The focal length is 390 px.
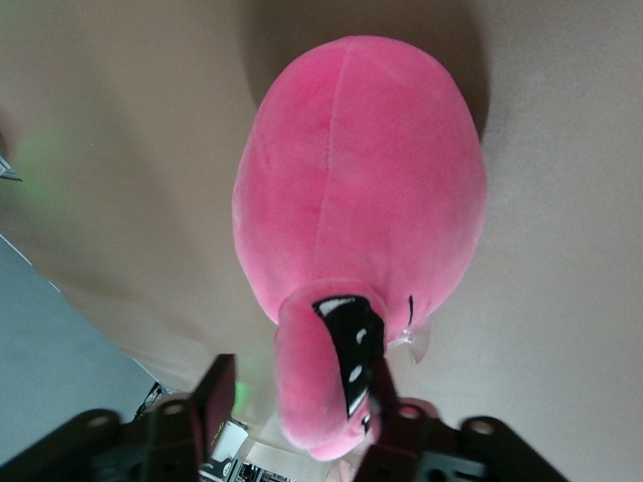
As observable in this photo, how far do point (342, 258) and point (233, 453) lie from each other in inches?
46.32

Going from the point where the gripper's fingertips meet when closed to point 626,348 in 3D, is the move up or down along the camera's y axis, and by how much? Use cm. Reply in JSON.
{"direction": "down", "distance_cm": 2.5}

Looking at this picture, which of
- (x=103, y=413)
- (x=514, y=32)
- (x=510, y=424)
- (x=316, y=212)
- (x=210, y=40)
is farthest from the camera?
(x=510, y=424)

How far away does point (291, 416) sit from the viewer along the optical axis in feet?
0.468

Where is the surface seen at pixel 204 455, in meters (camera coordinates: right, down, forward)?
(-0.037, 0.064, 0.118)

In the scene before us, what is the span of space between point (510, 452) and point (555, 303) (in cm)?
25.9

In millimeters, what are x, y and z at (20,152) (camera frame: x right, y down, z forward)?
(-328, -101, 417)

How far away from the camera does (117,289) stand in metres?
0.649

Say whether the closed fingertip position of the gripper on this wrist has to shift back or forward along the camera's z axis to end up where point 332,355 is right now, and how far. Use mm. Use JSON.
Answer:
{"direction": "back", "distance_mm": 21}

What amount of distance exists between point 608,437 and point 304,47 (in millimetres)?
538

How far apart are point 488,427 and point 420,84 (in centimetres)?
13.7

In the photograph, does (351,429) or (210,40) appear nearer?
(351,429)

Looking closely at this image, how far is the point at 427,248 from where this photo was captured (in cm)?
17.1

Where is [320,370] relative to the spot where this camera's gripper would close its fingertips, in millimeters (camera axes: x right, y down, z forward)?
(9, -17, -24)

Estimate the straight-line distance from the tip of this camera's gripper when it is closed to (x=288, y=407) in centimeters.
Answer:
2.3

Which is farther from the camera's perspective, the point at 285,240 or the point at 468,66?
the point at 468,66

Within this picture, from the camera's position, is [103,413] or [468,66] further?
[468,66]

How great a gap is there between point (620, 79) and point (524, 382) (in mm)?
343

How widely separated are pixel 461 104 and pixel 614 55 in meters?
0.069

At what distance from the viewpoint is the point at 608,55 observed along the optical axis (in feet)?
0.579

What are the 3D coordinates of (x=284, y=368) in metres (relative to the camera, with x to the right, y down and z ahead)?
(-0.014, 0.044, 0.140)

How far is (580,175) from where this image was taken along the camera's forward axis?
0.735 feet

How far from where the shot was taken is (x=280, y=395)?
0.470 feet

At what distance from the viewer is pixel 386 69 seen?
16.9cm

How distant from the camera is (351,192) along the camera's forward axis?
15.9cm

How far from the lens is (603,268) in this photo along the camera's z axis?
0.270 meters

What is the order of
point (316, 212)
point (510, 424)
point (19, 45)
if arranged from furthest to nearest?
point (510, 424), point (19, 45), point (316, 212)
